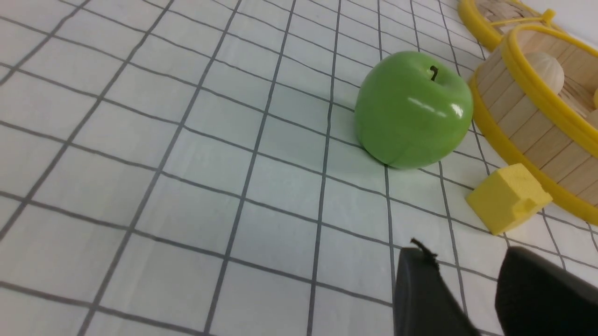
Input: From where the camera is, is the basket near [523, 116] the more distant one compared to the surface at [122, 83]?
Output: Yes
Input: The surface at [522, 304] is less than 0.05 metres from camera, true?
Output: No
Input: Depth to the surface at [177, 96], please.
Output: Around 0.281 metres
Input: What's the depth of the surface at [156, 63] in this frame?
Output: Around 0.294 metres
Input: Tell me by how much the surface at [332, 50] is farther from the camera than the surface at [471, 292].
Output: Around 0.127 metres
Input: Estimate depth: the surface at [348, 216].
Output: Around 0.269 metres
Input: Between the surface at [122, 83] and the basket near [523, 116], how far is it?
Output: Around 0.318 metres
